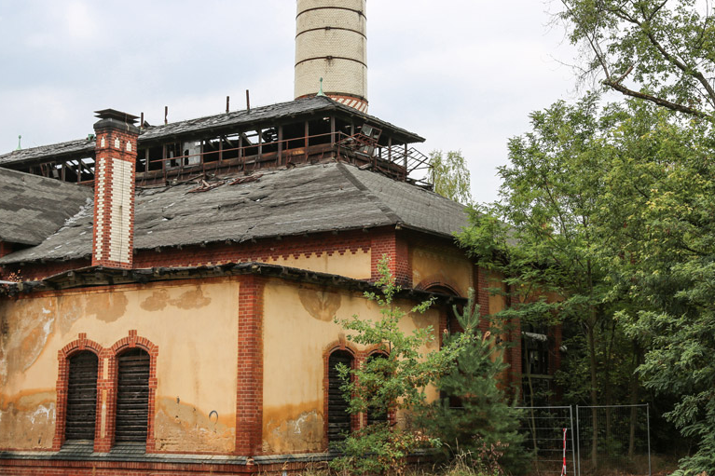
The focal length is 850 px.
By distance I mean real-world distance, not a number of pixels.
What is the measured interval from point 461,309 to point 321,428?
628 centimetres

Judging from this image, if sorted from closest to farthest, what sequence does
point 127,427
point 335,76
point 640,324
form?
point 640,324, point 127,427, point 335,76

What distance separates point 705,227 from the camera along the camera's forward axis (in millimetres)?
12279

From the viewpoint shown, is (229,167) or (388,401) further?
(229,167)

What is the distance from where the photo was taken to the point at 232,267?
14.3m

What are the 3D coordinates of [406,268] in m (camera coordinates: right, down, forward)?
(1.11, 0.69, 19.17)

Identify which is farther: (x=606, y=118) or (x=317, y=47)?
(x=317, y=47)

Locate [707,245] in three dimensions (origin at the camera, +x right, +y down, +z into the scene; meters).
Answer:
(4.85, 0.10, 11.91)

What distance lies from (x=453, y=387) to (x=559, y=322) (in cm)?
648

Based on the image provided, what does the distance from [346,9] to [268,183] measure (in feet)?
57.2

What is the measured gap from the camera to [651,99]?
19.5 metres

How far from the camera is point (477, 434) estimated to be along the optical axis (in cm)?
1547

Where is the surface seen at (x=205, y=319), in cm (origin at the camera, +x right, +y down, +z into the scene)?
(-263, 142, 1474)

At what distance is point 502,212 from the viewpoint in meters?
19.9

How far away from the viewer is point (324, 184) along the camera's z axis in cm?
2271

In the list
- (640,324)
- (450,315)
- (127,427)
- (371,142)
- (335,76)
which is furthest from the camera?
(335,76)

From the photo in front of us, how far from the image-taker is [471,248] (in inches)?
827

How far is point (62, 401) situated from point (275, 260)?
6.07m

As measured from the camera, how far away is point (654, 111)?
19.7 metres

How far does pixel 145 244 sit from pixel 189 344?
7397 mm

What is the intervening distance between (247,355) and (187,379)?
1.34 m

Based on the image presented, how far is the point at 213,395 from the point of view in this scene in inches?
565

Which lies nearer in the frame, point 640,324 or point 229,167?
point 640,324
